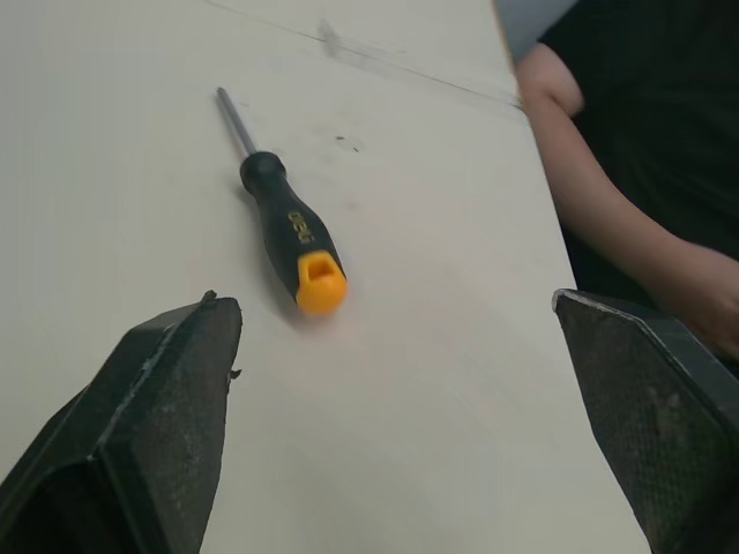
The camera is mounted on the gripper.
(1) How far does the screwdriver seen at (290, 231) lie from the point of view of this shot?
Solution: 0.174 meters
(2) Compared with the surface at (652, 252), is the surface at (435, 269) closer to the camera? Write 1 for yes and 0 for no.
Solution: 1
(3) The surface at (550, 144) nearer to the lens than the surface at (648, 432)? Write 1 for yes and 0 for no.
Solution: 0
(4) Depth difference? the surface at (572, 85) vs. the surface at (213, 221).
Solution: 0.331 meters
(5) What's the depth of the surface at (657, 327) in this frame?
Solution: 0.067 meters
(6) I'd like to know the distance between the surface at (550, 144) and the surface at (435, 269).
Solution: 0.345 meters
(7) Estimate the true distance between the screwdriver seen at (290, 231) and the surface at (213, 221).
Solution: 0.043 meters
(8) Determine the distance from the surface at (572, 85) to the surface at (648, 432).
Solution: 0.555 meters
